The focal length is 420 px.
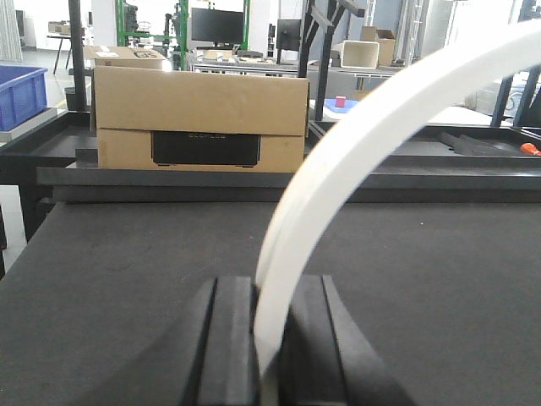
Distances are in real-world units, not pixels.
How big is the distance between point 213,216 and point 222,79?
292 millimetres

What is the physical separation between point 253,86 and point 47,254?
0.513 meters

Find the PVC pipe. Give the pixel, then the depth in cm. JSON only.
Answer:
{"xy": [338, 161], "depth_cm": 8.1}

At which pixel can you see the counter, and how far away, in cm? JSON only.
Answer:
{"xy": [127, 279], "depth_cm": 66.4}

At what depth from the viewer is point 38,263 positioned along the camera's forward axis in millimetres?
694

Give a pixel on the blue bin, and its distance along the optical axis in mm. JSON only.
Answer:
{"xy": [21, 93], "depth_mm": 1453}

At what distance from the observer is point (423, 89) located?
7.9cm

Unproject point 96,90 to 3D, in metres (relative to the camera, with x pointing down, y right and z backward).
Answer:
(-0.187, -0.329, -0.841)

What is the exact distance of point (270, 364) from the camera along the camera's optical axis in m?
0.084

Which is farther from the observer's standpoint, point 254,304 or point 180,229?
point 180,229

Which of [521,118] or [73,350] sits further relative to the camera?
[521,118]

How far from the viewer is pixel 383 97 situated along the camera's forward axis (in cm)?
8.3

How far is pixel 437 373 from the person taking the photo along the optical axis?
530mm

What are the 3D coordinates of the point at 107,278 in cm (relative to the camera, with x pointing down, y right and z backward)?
(15.0, -24.2, -66.4)

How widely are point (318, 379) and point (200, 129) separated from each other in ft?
2.815

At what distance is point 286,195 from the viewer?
0.097m

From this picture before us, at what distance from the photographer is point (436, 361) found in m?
0.549

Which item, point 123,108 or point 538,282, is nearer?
point 538,282

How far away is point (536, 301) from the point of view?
0.688 m

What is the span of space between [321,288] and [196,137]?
0.839 meters
